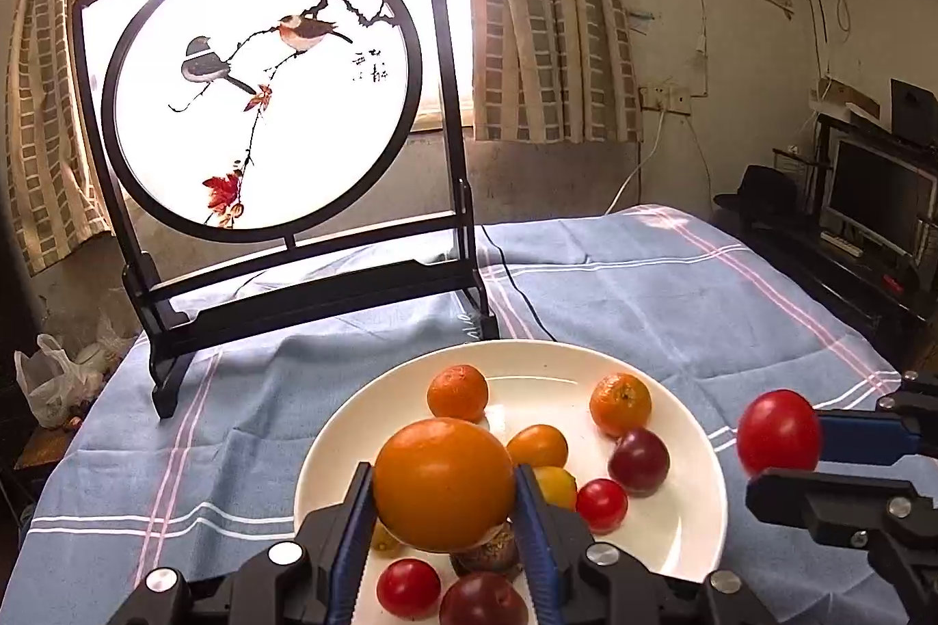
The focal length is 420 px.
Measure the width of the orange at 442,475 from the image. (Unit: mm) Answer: 36 mm
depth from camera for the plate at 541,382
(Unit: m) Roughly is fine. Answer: 0.32 m
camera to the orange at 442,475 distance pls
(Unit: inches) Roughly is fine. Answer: 4 in
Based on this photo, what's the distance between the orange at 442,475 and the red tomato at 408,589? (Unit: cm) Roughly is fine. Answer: 11 cm
